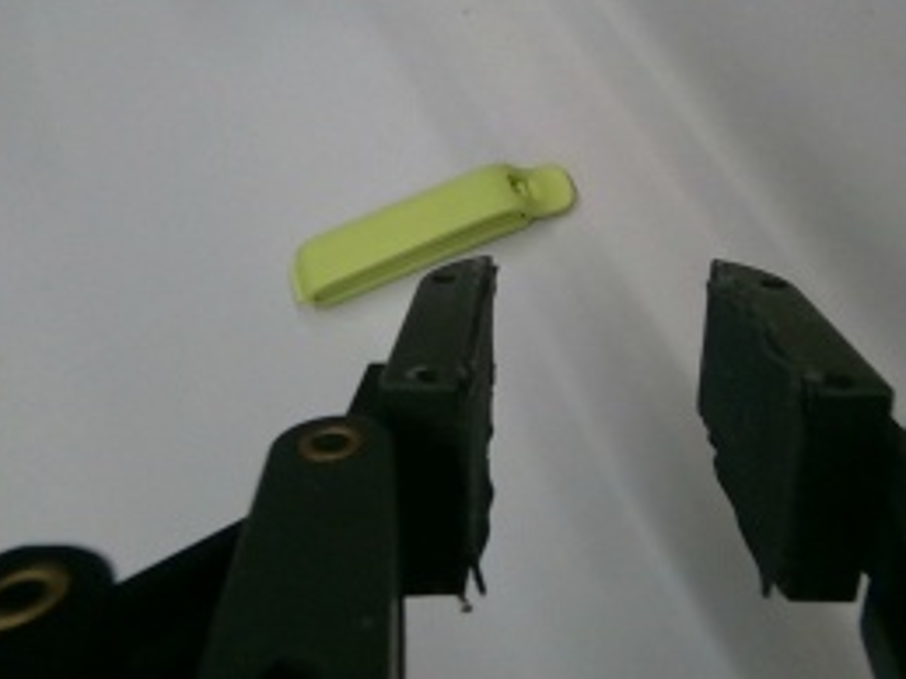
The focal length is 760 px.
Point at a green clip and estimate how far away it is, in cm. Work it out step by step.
Location: (421, 239)
Opposite edges: (292, 282), (568, 172)
Size in pixels = √((568 − 292)² + (282 − 172)²) = 297 px
Actual size ≈ 6.9 cm
Depth = focal length × actual size / size in pixels = 760 × 6.9 / 297 = 17.7 cm
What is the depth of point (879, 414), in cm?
7.1
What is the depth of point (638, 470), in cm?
15.6
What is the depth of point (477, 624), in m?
0.149
